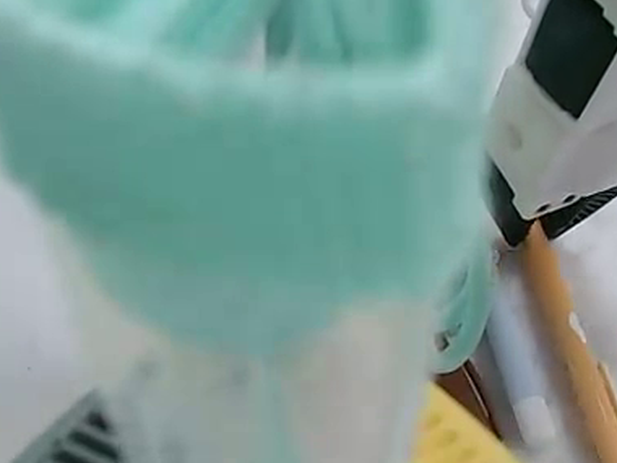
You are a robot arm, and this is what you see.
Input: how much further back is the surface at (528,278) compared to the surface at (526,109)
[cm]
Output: around 5.2 centimetres
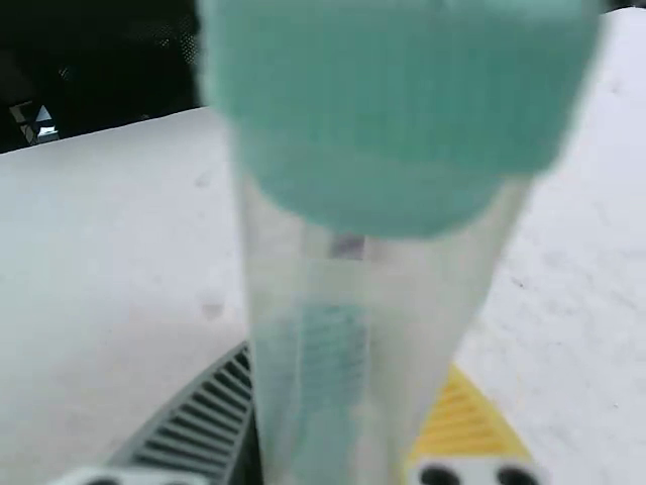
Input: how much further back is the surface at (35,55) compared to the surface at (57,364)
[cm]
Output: around 24.5 centimetres
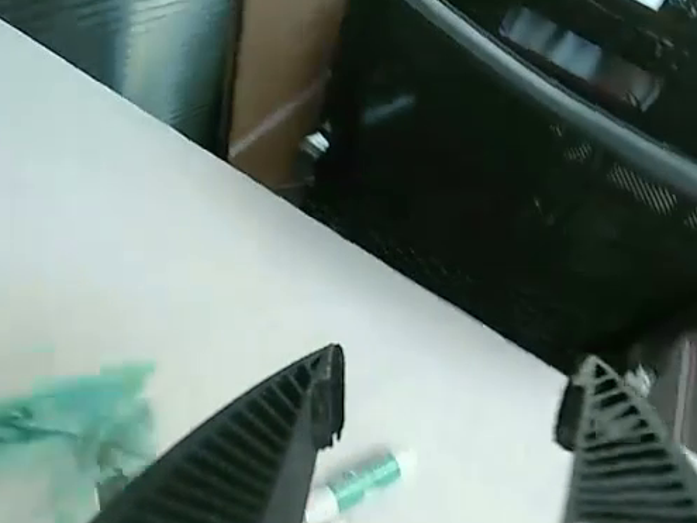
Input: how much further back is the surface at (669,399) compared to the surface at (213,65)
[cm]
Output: around 42.0 centimetres
